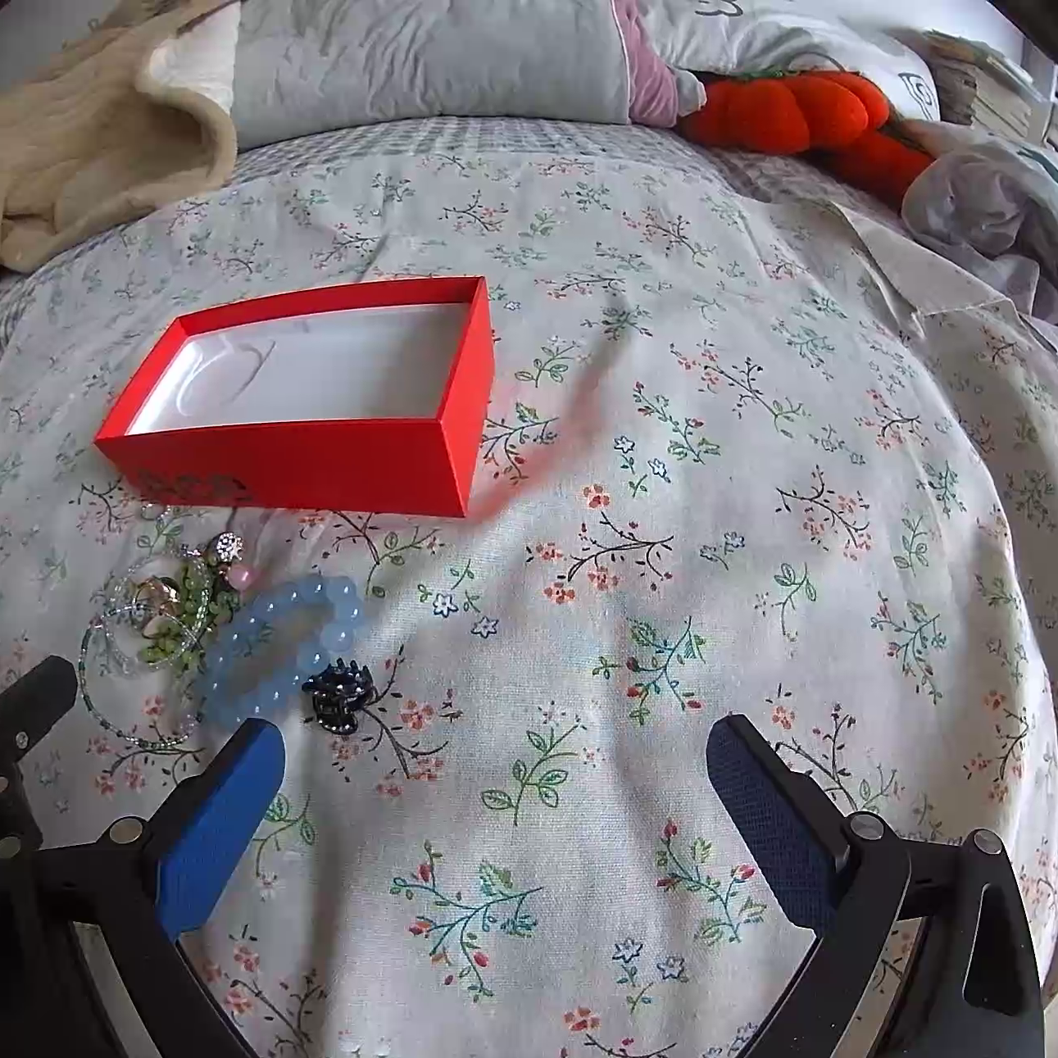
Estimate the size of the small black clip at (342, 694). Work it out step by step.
Actual span ≈ 2.0 cm
Edges: (325, 667), (356, 716)
Apparent span = √((356 − 325)² + (716 − 667)²) = 58 px
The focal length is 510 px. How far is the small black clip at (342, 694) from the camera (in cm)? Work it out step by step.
Distance = focal length × actual span / apparent span = 510 × 2.0 / 58 = 17.6 cm
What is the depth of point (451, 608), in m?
0.190
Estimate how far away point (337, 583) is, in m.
0.188
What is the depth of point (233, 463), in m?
0.185
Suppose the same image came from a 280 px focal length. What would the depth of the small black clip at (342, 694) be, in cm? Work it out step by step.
Distance = focal length × actual span / apparent span = 280 × 2.0 / 58 = 9.7 cm
